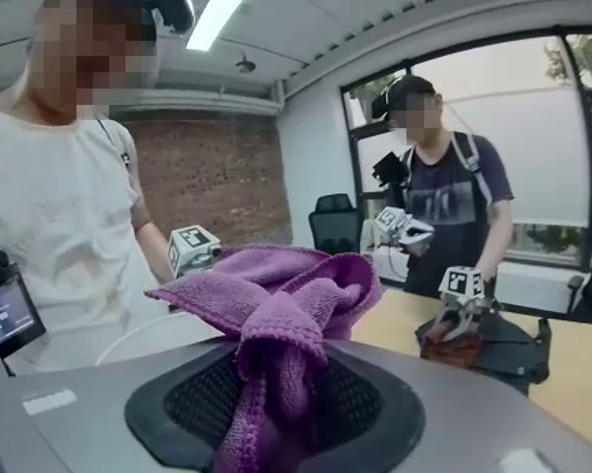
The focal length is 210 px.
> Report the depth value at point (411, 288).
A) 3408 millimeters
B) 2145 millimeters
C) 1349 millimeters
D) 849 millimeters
D)
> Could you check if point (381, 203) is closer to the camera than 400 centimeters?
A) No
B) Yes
B)
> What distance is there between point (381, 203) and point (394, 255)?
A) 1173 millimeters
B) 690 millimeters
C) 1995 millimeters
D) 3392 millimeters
B)
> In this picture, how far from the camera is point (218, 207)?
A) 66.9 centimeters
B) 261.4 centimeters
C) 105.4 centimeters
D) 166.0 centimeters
B)
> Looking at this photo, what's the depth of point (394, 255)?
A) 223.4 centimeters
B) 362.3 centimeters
A)
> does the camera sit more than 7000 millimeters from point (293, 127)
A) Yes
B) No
B)
